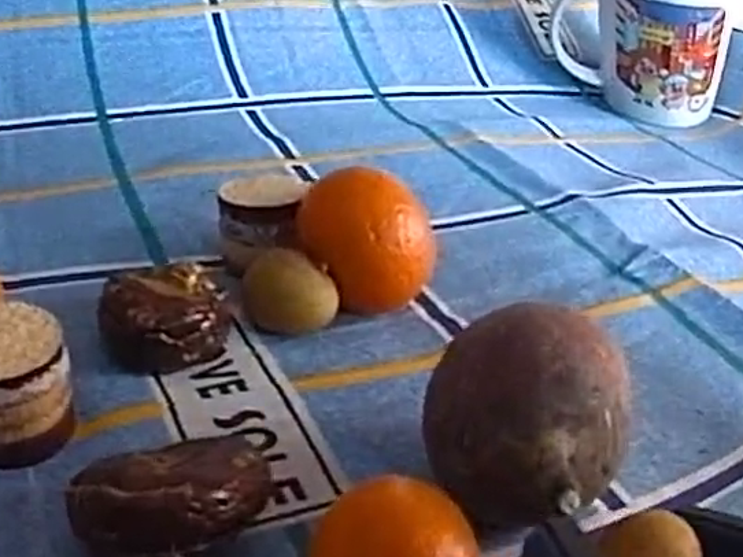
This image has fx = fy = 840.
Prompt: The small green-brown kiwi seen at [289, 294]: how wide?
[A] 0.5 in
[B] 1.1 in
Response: [B]

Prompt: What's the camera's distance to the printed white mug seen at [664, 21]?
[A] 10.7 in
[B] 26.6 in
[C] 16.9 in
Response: [C]

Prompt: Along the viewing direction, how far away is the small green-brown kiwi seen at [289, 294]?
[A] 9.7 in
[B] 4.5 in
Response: [A]

